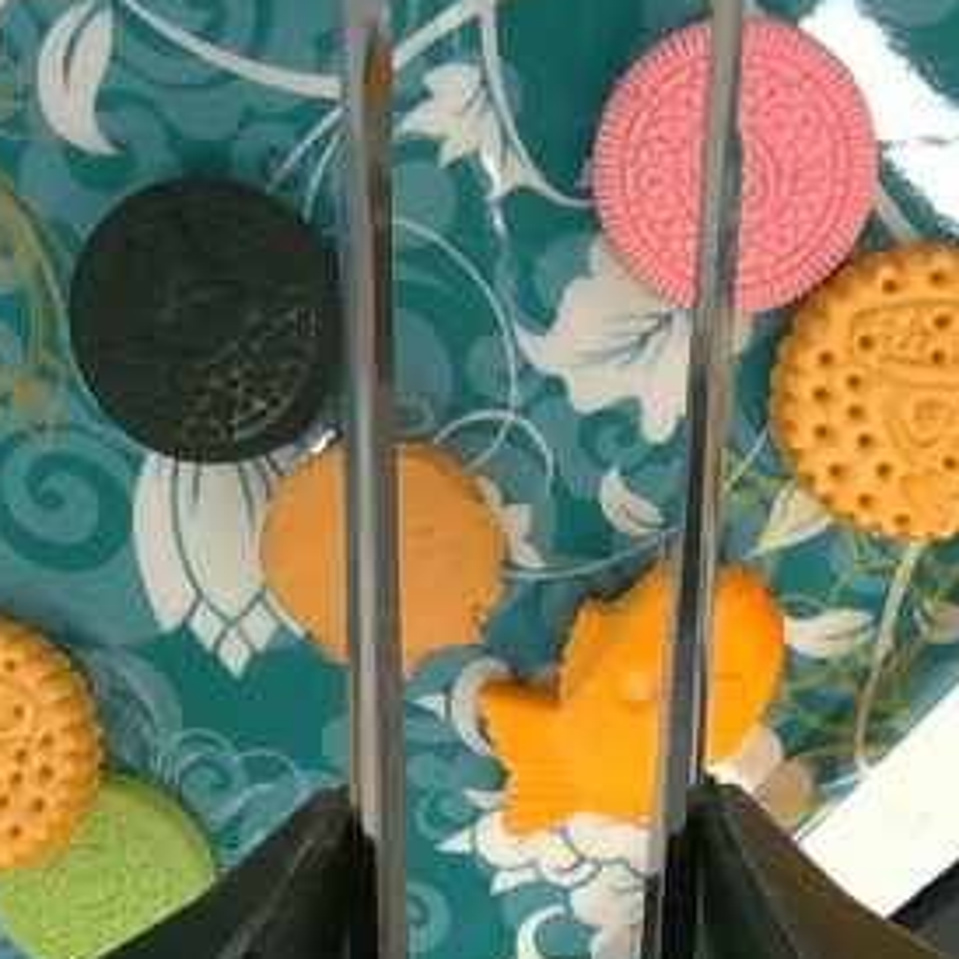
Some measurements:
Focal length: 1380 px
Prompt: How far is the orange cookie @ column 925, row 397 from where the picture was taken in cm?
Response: 21.9

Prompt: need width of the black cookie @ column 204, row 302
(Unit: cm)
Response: 4.4

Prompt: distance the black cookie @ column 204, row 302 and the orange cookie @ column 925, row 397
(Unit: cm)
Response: 11.7

